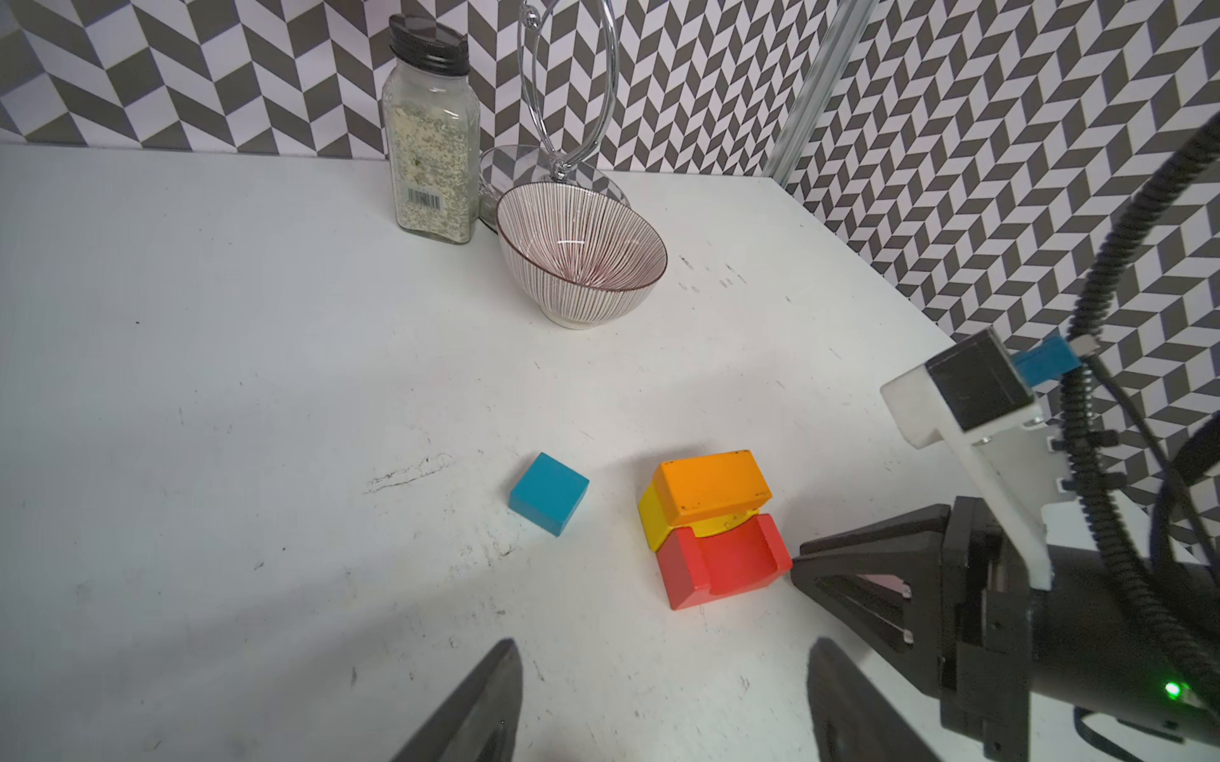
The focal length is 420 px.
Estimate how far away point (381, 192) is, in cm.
33.6
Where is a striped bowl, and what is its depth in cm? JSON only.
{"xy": [586, 258], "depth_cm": 34.1}
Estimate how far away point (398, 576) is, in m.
0.18
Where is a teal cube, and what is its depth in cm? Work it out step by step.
Location: (548, 493)
Edge pixels: (522, 477), (574, 509)
Size in the image = √((574 - 522)² + (509 - 477)²) = 61 px
Physical size ≈ 3.0 cm
Distance from the camera = focal length · physical size / size in the image = 420 · 3.0 / 61 = 20.7 cm
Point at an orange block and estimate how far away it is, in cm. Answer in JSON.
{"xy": [713, 485], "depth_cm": 22.1}
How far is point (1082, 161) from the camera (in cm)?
45.6
